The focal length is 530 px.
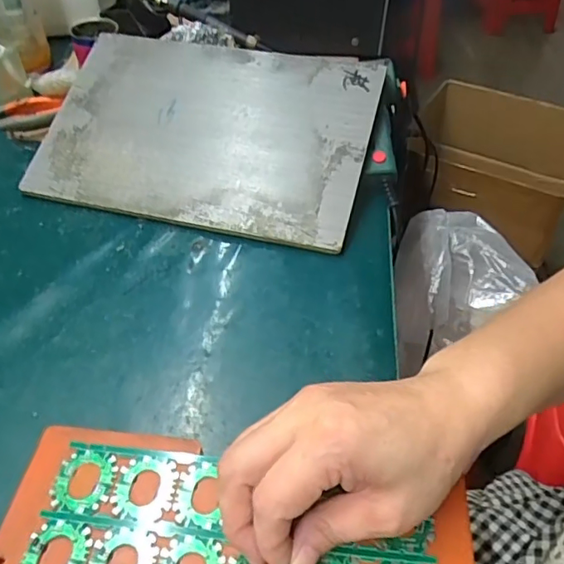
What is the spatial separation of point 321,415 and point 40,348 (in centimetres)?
23.9

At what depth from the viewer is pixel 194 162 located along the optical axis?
486 mm

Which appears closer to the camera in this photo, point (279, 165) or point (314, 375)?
point (314, 375)

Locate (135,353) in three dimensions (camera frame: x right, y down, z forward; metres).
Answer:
(-0.101, 0.050, 0.370)

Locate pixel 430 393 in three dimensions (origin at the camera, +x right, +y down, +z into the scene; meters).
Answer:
(0.072, 0.054, 0.260)

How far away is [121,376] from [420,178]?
0.940 metres

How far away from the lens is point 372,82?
19.63 inches

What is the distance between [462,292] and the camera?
30.41 inches

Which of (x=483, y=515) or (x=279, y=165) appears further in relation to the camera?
(x=279, y=165)

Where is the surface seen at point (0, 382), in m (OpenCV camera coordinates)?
(-0.190, 0.068, 0.361)

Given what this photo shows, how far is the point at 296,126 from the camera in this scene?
0.483 m

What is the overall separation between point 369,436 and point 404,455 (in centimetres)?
1.8

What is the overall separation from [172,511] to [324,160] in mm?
309

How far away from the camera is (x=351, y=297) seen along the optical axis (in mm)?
404

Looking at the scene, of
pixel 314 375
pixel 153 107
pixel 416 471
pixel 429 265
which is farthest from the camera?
pixel 429 265

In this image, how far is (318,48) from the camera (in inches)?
27.60

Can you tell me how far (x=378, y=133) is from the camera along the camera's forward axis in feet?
1.607

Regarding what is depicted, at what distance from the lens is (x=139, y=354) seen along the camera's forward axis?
1.212 feet

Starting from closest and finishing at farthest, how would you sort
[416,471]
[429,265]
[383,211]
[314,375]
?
[416,471], [314,375], [383,211], [429,265]

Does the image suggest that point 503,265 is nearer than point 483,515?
No

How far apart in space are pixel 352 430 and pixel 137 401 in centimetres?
17.0

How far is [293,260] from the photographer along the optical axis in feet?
1.426

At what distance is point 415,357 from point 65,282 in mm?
519
